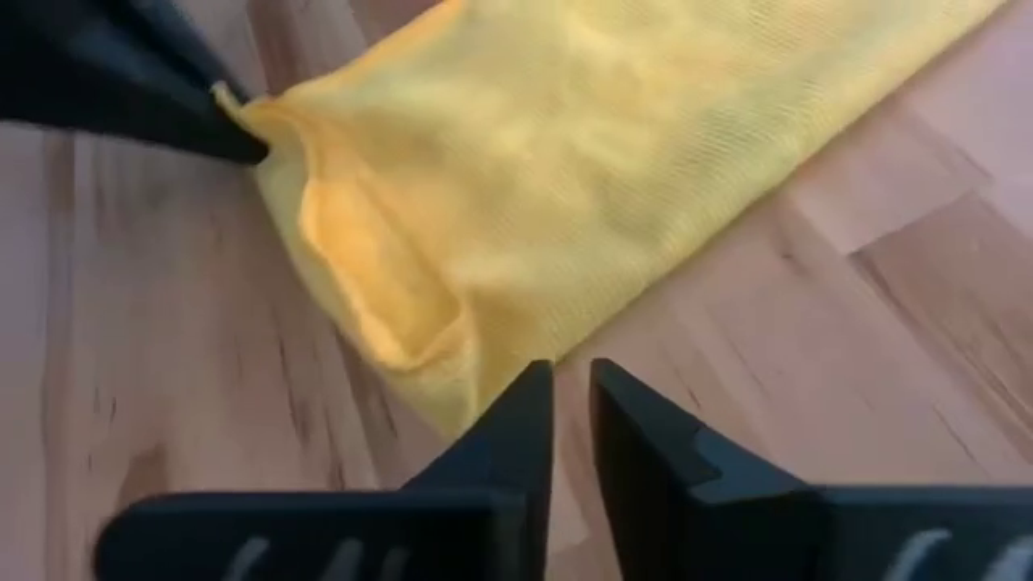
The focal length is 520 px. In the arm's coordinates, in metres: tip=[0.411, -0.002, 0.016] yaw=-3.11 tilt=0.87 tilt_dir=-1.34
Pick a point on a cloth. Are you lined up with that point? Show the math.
Cloth: pixel (504, 170)
Going straight down, the gripper lands at: (589, 411)
Gap right in the picture: about -0.020 m
Gap up in the picture: about 0.071 m
Picture right, in the arm's axes = (cos(yaw), sin(yaw)) = (cos(-3.11), sin(-3.11)) = (-1.000, -0.032)
Picture up, in the arm's axes = (-sin(yaw), cos(yaw)) = (0.032, -1.000)
Move = gap right * picture right + gap up * picture up = -0.020 * (-1.000, -0.032) + 0.071 * (0.032, -1.000) = (0.022, -0.070) m
Target = tip + move = (0.411, -0.002) + (0.022, -0.070) = (0.433, -0.072) m
Distance to move = sqrt(0.022^2 + (-0.070)^2) = 0.073 m
Lined up (within 0.02 m)? 0.073 >= 0.02, so no
